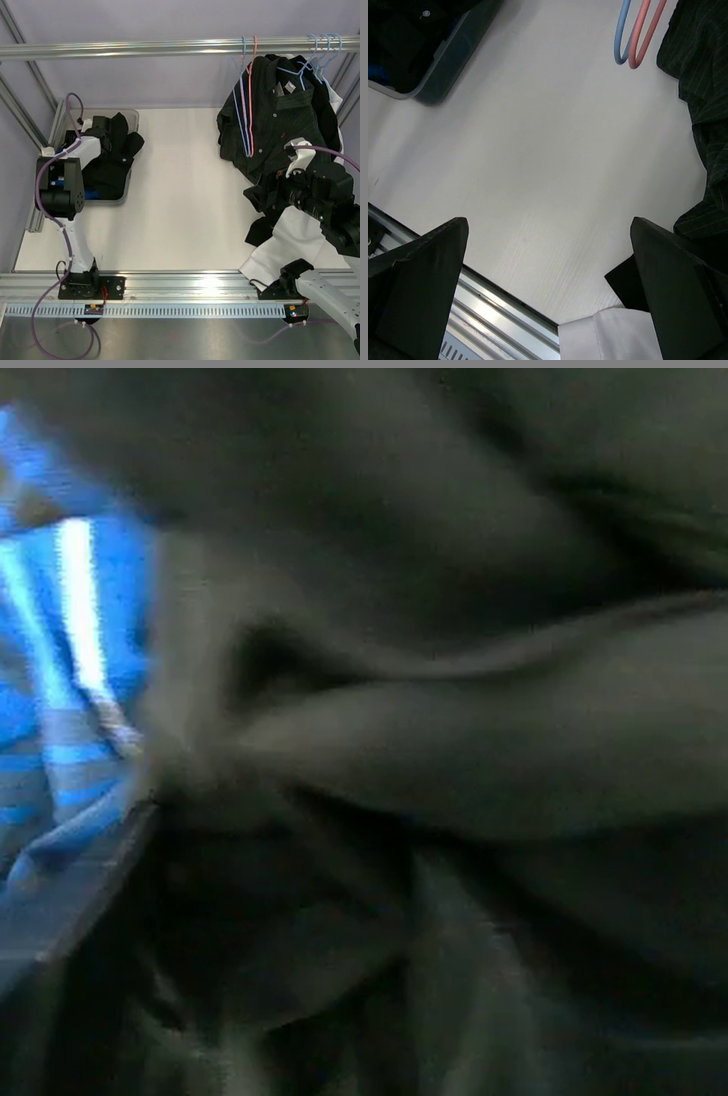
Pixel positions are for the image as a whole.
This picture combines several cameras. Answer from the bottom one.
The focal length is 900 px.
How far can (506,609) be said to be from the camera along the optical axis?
0.378 ft

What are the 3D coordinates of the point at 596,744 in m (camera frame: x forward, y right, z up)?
(0.106, 0.027, -0.001)

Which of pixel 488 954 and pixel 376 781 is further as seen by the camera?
pixel 376 781

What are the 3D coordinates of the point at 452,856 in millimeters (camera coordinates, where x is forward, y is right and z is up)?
(123, 12, -17)

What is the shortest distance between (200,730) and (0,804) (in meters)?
0.041

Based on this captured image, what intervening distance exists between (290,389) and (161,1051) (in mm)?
95

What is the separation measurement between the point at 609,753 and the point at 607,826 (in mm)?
10

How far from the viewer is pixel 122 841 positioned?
126 millimetres

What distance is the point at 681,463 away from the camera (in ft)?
0.343

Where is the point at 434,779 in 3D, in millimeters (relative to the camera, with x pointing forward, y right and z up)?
(113, 9, -6)

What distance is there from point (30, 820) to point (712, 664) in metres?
0.102

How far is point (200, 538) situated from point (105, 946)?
0.184 feet

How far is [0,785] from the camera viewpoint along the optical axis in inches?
5.54

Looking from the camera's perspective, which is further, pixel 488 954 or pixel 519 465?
pixel 519 465

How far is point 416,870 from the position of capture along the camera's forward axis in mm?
122

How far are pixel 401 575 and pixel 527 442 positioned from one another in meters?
0.022

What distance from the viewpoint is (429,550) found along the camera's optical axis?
11.6cm

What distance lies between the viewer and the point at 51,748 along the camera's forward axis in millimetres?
138

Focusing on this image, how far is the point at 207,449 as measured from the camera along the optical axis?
0.399 feet

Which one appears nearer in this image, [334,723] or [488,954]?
[488,954]

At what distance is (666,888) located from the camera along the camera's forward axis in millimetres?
110
